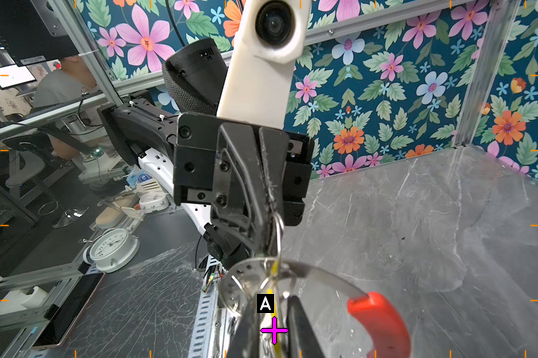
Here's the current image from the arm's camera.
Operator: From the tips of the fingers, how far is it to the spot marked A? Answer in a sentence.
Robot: From the fingertips, the distance to the spot marked A comes to 12 mm.
